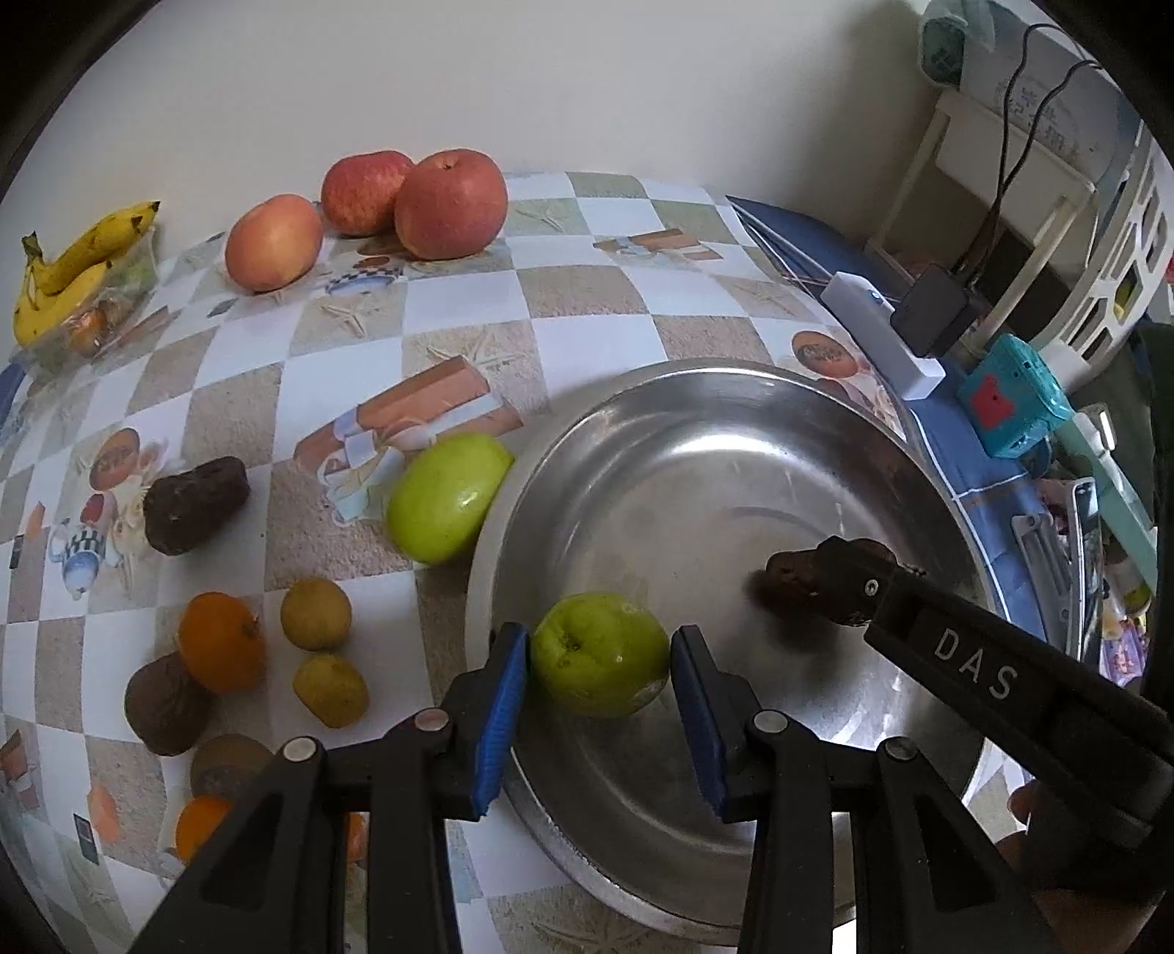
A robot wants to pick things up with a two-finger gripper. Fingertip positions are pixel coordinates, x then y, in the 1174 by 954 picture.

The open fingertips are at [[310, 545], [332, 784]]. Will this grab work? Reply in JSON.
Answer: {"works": true}

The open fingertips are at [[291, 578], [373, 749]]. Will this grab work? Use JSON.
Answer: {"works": true}

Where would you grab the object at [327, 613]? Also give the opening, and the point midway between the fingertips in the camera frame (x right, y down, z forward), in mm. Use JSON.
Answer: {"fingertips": [[313, 547], [364, 778]], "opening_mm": 87, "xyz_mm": [-91, 49, 132]}

